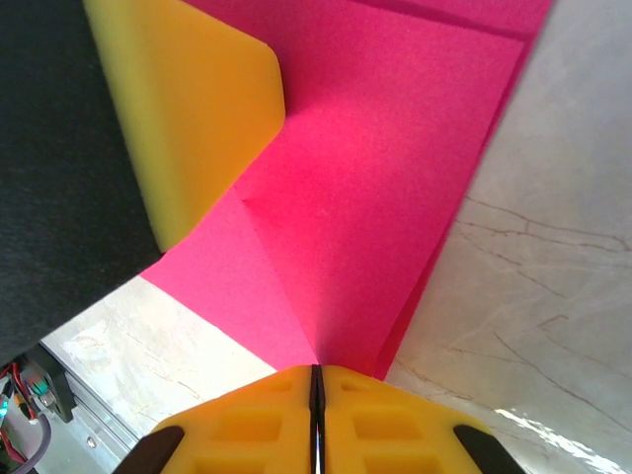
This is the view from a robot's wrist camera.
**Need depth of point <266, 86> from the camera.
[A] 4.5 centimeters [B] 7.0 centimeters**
[B]

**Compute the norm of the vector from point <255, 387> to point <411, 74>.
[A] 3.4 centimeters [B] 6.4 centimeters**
[B]

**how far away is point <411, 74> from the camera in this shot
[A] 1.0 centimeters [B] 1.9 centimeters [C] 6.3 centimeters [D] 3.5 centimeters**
[C]

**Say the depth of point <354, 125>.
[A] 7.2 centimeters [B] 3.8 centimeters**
[A]

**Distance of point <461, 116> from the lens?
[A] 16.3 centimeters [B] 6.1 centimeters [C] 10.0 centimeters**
[B]

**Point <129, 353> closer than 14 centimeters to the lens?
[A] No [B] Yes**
[A]

